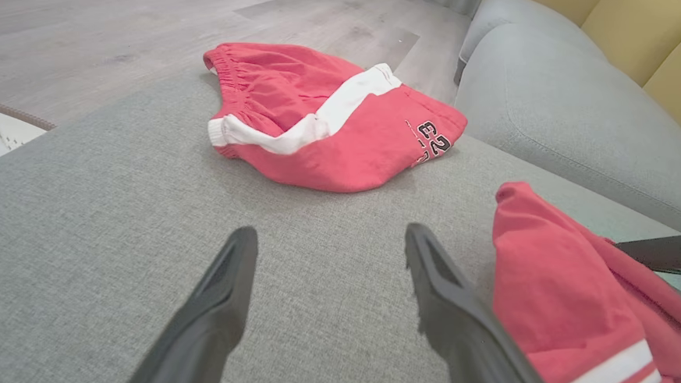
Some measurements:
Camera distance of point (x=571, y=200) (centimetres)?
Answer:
39.5
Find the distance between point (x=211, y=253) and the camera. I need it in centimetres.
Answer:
21.5
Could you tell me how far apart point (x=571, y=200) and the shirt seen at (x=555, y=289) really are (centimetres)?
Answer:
25.9
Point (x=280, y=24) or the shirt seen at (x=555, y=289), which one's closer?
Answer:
shirt seen at (x=555, y=289)
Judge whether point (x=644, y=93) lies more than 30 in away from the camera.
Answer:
Yes
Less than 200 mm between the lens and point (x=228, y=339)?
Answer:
Yes
